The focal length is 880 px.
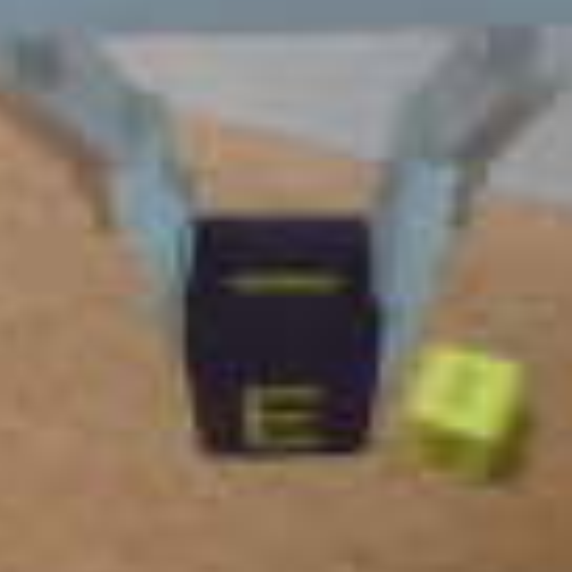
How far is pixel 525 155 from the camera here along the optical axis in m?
0.419

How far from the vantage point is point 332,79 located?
1.424 feet

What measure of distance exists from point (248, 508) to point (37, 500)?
8.4 centimetres

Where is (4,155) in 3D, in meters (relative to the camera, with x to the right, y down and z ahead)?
(-0.146, -0.067, 0.468)

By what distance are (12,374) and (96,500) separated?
0.242 ft

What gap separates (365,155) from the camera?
46.0 centimetres

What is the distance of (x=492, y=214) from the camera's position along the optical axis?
0.436m

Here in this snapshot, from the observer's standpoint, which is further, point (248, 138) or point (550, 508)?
point (248, 138)

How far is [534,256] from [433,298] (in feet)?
0.181

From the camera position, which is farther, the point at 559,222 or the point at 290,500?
the point at 559,222

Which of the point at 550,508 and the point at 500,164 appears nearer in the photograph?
the point at 550,508

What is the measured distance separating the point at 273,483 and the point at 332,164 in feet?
0.602

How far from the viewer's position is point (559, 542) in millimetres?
334

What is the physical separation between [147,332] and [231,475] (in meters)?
0.081

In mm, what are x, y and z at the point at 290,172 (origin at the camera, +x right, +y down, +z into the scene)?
(2, -59, 461)

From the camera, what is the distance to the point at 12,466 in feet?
1.191

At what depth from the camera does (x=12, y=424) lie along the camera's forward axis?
374mm

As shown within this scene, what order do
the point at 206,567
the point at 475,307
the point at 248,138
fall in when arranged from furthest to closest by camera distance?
the point at 248,138 > the point at 475,307 > the point at 206,567

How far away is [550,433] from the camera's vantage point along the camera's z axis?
36.1 centimetres

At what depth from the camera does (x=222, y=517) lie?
34.6 cm

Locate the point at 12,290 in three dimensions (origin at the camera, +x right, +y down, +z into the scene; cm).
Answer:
(-12.6, 0.2, 41.5)

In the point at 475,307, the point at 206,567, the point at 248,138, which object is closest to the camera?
the point at 206,567

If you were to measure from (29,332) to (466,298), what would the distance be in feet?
0.651
